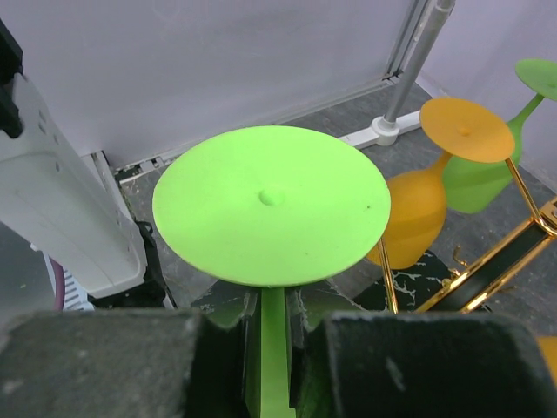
quick q: the surface at column 444, row 184 farther from cam than the surface at column 291, row 59? Yes or no?

No

quick q: the surface at column 94, row 286 farther from cam than the surface at column 83, row 23? Yes or no?

No

quick q: the surface at column 535, row 262 farther from cam than the surface at column 383, row 90? Yes or no?

No

What's the length of the vector from the surface at column 444, row 184 to the surface at column 535, row 262?

Roughly 27.8cm

Could you estimate how far the surface at column 100, row 198 is from the camera?

Roughly 25.0cm

How far from the surface at column 94, row 286 is the surface at column 83, row 23?

Roughly 36.2cm

Roughly how far is the surface at column 100, row 198 from the surface at column 383, row 90 in the actual scene?

Roughly 71.5cm

